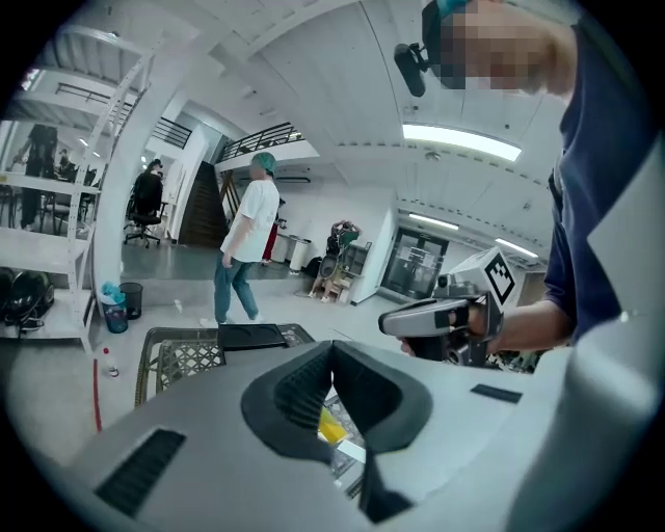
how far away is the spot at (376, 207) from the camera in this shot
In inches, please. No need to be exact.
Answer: ~98 inches
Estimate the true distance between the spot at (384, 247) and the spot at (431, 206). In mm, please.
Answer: ~1185 millimetres
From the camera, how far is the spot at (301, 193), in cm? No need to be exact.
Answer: ~303 centimetres
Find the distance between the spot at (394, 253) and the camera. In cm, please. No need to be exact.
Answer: ~361 centimetres
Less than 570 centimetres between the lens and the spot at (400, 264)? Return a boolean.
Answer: true
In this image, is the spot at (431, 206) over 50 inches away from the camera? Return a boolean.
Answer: true
